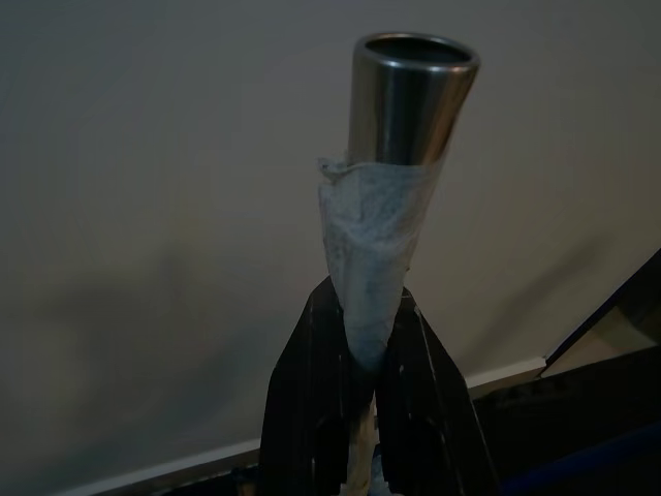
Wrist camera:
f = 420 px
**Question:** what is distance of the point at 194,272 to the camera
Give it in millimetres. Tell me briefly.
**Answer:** Roughly 316 mm from the viewpoint.

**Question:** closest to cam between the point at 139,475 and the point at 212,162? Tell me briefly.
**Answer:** The point at 212,162 is nearer the lens.

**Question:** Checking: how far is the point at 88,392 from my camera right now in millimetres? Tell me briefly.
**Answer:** It's about 392 mm away.

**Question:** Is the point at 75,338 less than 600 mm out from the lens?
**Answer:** Yes

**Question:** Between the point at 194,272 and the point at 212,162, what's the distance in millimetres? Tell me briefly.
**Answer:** Roughly 99 mm.

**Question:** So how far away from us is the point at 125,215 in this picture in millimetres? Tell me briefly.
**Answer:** 262 mm or so.

